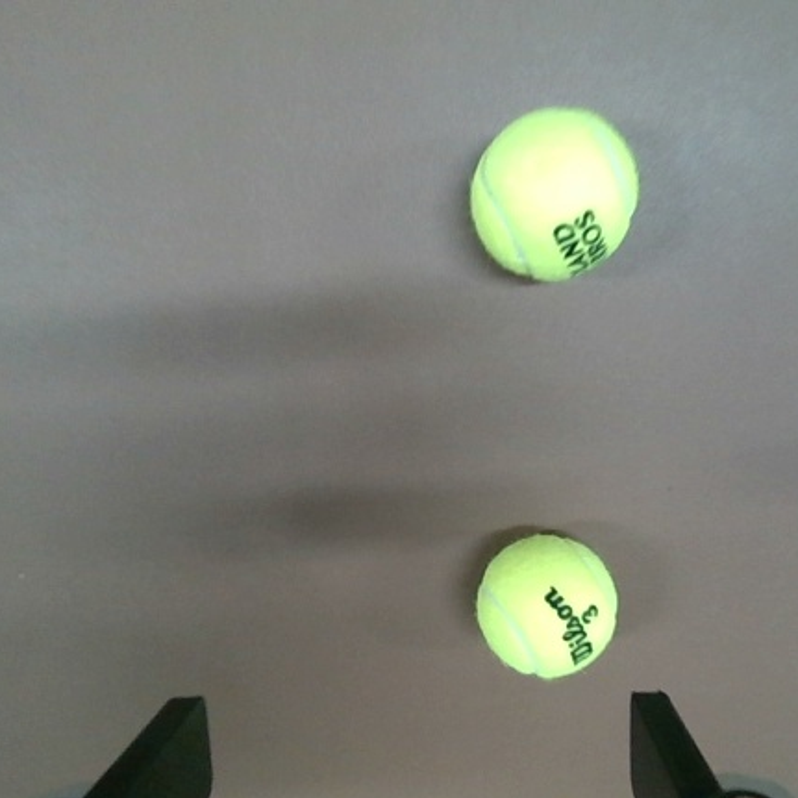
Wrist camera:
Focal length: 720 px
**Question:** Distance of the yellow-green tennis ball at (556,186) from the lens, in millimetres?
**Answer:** about 271 millimetres

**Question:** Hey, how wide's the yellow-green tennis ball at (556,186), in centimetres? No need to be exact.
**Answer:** about 7 centimetres

